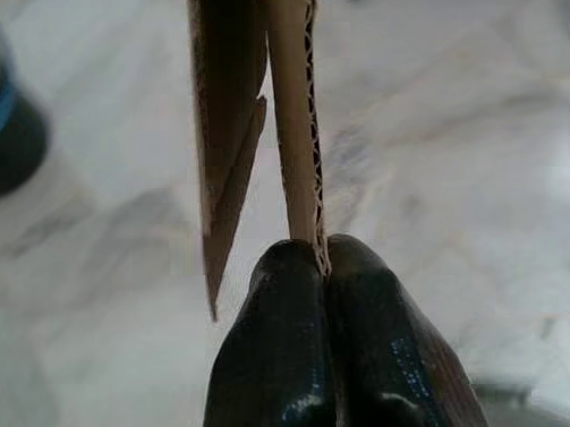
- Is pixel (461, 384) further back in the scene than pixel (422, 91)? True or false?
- False.
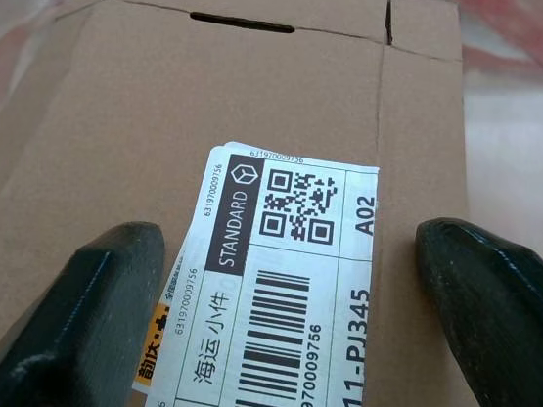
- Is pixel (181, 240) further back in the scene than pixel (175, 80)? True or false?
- False.
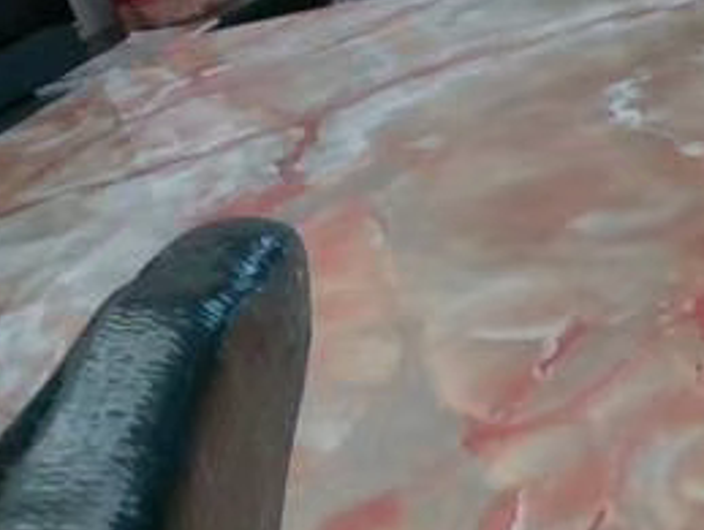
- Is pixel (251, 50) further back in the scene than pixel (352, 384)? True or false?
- True.
